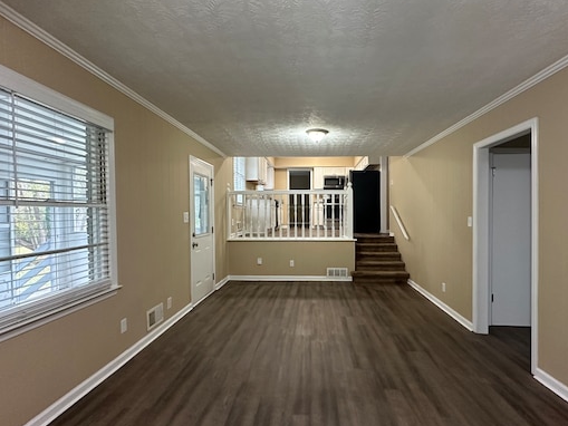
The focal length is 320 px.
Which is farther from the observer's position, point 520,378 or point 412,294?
point 412,294

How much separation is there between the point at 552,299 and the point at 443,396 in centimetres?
112

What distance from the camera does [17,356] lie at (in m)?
1.90

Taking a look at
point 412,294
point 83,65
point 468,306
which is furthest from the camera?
point 412,294

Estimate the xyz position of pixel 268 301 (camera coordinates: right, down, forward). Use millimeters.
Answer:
(-221, 1340, 4841)

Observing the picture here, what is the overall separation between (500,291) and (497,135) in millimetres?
1766

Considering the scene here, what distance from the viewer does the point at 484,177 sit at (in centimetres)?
335

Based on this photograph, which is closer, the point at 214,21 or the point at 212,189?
the point at 214,21

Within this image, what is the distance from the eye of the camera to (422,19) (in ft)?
5.81

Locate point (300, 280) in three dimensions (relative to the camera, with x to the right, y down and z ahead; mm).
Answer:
(346, 1328, 6261)

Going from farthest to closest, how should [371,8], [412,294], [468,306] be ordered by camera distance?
[412,294] > [468,306] > [371,8]

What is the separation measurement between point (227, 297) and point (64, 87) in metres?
3.65

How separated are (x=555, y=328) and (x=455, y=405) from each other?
99cm

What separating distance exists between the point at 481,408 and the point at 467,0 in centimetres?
249

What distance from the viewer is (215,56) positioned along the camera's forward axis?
2.28 metres

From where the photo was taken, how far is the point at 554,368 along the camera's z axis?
2279 millimetres

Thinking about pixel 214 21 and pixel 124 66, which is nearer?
pixel 214 21

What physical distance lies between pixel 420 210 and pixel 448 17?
3.95 metres

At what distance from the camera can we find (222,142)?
4976mm

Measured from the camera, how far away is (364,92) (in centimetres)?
285

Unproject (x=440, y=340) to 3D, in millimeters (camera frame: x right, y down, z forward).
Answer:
(1621, 1323, 3202)

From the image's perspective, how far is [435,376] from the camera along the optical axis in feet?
8.19

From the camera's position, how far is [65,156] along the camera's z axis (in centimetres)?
229
